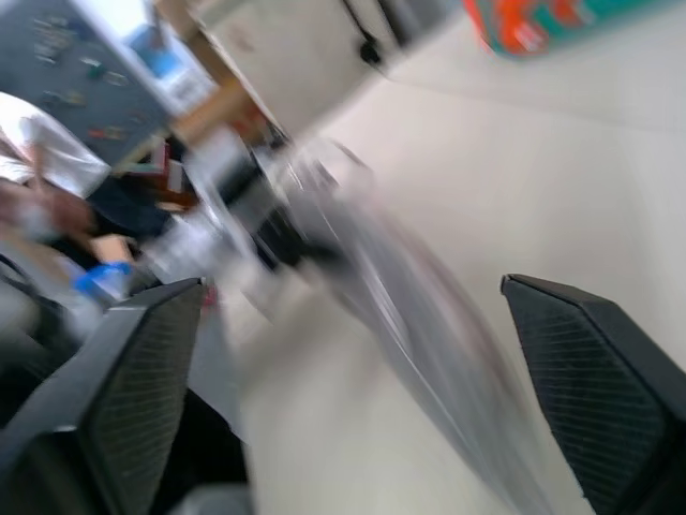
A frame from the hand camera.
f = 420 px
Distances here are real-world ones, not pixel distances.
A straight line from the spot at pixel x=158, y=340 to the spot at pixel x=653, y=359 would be 8 centimetres long.
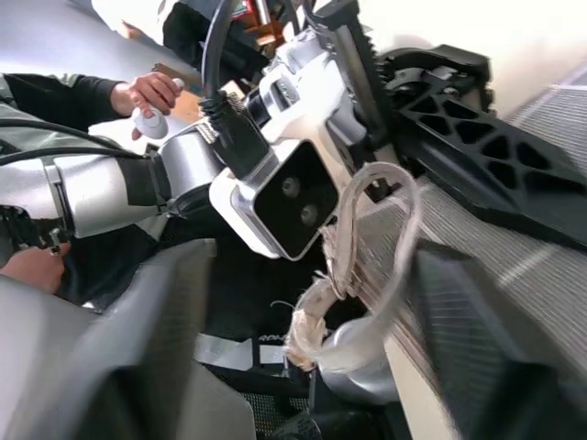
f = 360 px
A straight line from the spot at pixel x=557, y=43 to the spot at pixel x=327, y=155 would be 14 centimetres long.
